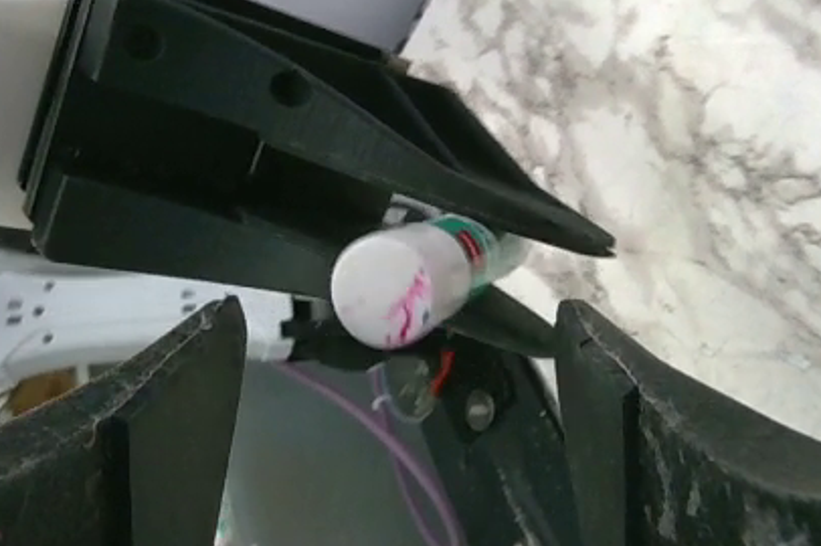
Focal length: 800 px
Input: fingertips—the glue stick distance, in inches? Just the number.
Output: 0.5
